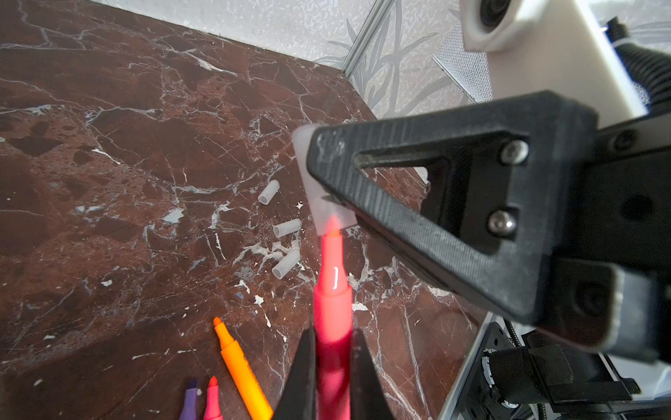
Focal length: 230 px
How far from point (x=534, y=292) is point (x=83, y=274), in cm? About 29.1 cm.
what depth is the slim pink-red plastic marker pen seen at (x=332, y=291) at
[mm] Close to 83 mm.
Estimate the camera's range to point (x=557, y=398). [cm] Depth: 27.8 cm.
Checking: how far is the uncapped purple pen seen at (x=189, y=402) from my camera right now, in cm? Its depth is about 17.7 cm.
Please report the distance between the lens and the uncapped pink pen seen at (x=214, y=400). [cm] I'd say 18.5 cm.
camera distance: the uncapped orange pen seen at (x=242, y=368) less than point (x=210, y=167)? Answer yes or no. Yes.
